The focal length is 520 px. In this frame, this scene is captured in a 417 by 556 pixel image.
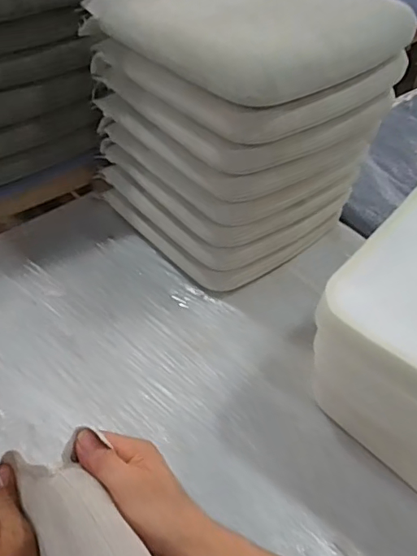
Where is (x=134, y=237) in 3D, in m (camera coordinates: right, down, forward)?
(-0.176, -0.095, 1.228)

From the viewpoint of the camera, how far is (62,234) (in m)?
1.257

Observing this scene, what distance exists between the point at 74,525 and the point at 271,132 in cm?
64.7

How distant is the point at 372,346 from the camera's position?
2.296 ft

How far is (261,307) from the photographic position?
3.580 ft

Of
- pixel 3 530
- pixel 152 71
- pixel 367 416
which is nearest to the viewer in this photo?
pixel 3 530

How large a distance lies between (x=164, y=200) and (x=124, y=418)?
0.456 m

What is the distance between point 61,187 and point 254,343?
61.6 cm

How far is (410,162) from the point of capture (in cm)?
151.1

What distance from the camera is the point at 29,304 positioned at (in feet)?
3.478

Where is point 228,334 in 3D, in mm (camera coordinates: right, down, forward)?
(39, 115, 1040)

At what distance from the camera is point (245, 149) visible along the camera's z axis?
0.839 metres

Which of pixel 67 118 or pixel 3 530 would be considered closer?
pixel 3 530

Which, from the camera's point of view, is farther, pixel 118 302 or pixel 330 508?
pixel 118 302

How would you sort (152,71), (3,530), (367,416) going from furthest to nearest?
(152,71) > (367,416) > (3,530)

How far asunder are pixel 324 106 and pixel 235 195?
0.205 metres

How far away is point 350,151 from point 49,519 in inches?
35.88

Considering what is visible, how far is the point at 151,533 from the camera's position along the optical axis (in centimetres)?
39.3

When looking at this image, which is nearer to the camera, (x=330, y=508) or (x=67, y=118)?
(x=330, y=508)

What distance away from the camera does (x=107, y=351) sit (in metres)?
0.990

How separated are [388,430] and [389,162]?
90.9 cm

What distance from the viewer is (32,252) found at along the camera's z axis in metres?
1.198

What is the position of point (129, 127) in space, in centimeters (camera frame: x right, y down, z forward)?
(-16.1, -30.5, 106.2)
